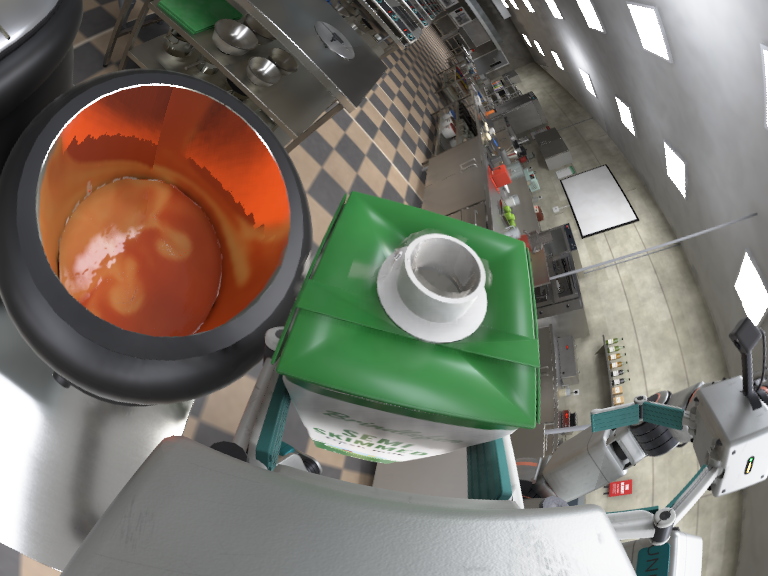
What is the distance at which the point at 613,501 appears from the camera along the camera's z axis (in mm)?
2209

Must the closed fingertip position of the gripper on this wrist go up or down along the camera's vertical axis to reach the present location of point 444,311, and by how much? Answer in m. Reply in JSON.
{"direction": "up", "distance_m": 0.025}

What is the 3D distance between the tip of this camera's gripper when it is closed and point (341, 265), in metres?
0.10

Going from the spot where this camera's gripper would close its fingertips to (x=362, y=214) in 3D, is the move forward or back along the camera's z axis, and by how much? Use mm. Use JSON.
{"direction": "back", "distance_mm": 74}

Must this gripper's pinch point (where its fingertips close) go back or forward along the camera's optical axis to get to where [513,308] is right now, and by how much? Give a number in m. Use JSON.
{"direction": "back", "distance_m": 0.085}

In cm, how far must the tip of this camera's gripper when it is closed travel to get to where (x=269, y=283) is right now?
13.2

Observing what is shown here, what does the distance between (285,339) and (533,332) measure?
6.8 centimetres

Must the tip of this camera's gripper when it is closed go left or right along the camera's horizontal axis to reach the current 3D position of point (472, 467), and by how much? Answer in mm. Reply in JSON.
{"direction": "right", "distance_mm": 30}

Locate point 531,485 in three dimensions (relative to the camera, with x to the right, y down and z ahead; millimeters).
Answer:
(324, 434, 526)

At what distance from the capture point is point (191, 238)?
346mm

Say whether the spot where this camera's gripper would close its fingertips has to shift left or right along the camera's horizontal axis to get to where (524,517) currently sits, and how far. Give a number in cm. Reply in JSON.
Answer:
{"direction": "right", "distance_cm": 2.3}

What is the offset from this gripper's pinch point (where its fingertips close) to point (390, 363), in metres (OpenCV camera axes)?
(-0.002, -0.013, -0.100)

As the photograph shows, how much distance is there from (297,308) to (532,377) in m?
0.06

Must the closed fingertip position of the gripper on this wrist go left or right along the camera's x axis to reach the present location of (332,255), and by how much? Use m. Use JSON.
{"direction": "left", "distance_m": 0.018}

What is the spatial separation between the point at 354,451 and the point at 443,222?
15.1 centimetres

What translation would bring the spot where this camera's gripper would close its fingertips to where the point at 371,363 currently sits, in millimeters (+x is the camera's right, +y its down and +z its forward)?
(-6, -14, -101)

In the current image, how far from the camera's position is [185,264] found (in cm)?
33.3

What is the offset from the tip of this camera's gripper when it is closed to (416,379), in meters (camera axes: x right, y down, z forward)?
(0.004, -0.010, -0.101)

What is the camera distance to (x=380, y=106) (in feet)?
10.37

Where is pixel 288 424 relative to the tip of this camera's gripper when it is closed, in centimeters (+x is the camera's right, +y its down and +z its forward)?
(-48.6, 65.9, 123.2)
